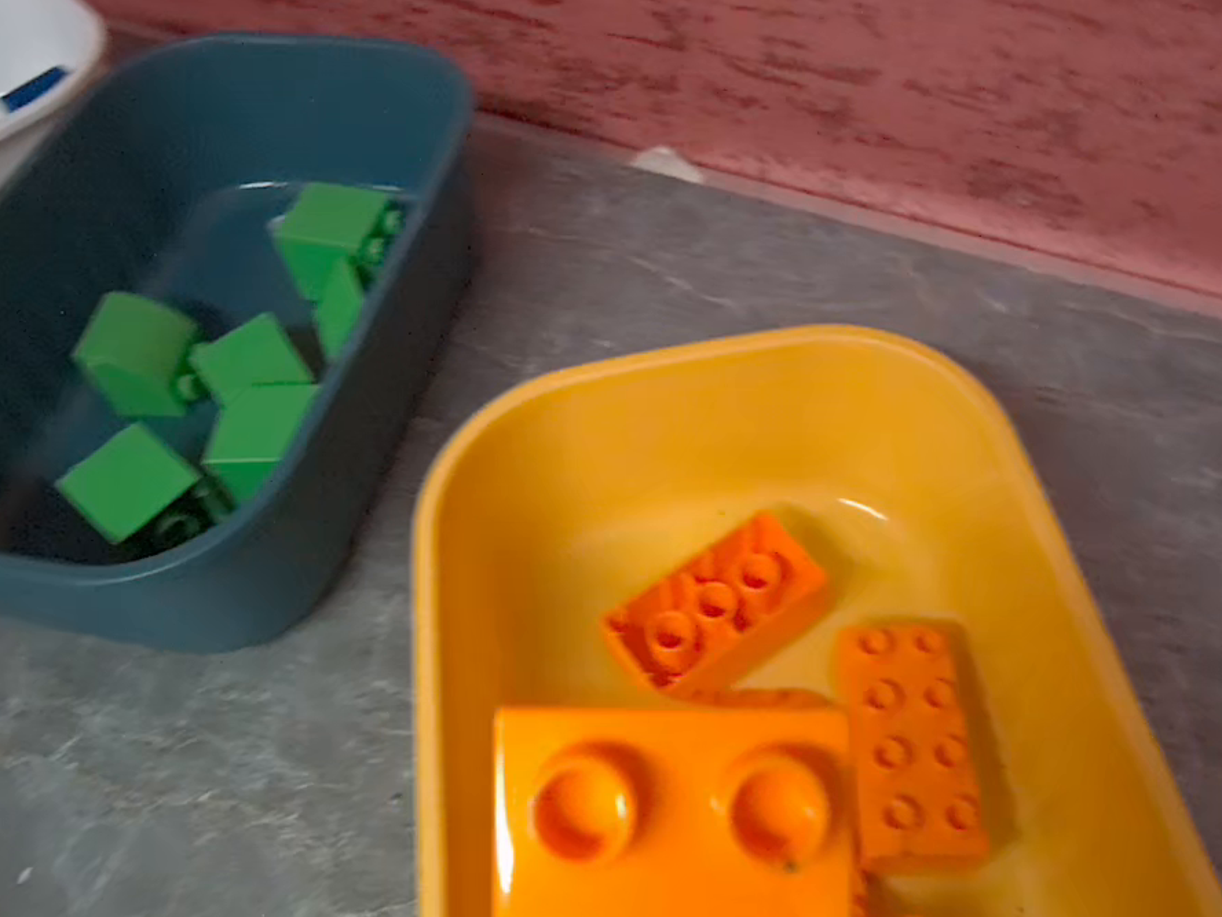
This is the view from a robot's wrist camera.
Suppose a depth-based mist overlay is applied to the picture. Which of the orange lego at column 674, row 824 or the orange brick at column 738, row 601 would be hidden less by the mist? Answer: the orange lego
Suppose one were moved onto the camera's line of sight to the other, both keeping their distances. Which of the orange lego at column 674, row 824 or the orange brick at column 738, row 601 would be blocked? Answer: the orange brick
